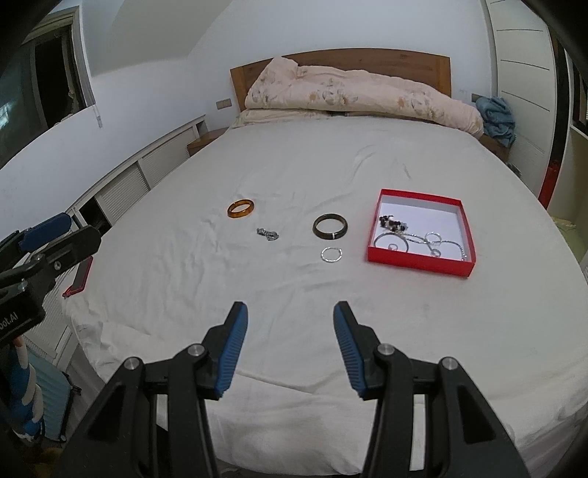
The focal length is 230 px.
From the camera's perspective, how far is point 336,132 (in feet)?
3.270

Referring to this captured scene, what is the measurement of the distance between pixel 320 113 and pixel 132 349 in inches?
60.73

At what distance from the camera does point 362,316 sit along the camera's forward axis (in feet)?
1.049

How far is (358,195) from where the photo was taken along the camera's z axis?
1.819 feet

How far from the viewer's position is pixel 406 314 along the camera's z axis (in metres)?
0.305

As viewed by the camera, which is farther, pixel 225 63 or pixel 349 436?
pixel 225 63

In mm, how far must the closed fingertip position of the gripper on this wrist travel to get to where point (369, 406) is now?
207

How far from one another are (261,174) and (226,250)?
37.2 cm

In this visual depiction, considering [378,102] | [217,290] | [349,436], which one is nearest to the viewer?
[349,436]

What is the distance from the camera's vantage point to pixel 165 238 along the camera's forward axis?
1.873 feet

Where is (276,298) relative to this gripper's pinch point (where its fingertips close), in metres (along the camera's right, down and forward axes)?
(-0.026, 0.049, 0.243)

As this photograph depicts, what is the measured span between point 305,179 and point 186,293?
46.6 cm

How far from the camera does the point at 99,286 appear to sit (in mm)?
476

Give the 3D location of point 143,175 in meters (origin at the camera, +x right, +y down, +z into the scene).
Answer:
(-1.143, -0.560, 1.410)

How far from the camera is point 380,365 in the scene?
0.232 feet

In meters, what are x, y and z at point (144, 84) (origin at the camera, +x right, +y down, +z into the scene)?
(-1.155, -1.276, 1.128)

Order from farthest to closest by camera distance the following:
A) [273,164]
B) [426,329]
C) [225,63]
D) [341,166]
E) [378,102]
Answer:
[225,63] > [378,102] > [273,164] > [341,166] > [426,329]

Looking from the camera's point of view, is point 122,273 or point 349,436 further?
point 122,273

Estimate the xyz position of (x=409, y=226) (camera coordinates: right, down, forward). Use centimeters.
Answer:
(25.3, -4.6, 43.7)

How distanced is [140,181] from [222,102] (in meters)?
1.099

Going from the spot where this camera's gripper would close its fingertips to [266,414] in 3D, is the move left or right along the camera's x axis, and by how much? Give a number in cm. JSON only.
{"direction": "left", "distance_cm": 3.4}

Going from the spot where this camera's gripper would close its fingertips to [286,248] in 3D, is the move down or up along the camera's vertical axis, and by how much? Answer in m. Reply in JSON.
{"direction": "up", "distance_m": 0.035}

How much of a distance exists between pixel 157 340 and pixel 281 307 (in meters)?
0.240

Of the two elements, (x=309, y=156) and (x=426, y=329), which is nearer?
(x=426, y=329)

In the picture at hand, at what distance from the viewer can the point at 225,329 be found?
92 mm

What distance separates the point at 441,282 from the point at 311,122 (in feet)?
4.024

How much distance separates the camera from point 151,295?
1.375 feet
